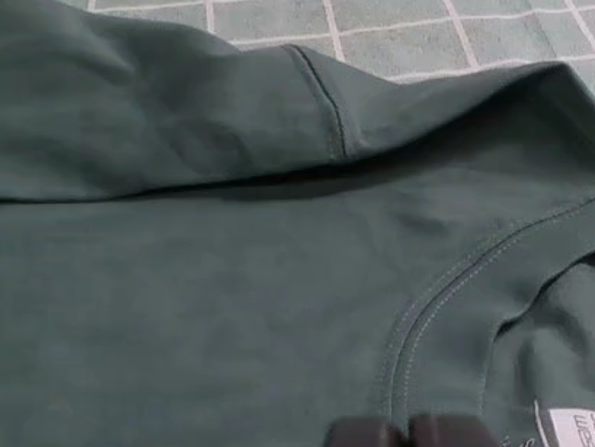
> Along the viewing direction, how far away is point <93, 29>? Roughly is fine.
48 cm, roughly.
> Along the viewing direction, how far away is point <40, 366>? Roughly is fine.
37 cm, roughly.
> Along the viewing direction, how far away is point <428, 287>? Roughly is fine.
38 cm, roughly.
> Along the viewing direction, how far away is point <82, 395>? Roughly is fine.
36 cm, roughly.
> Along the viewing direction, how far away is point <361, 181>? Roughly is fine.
42 cm, roughly.
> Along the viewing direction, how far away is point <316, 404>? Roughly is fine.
34 cm, roughly.
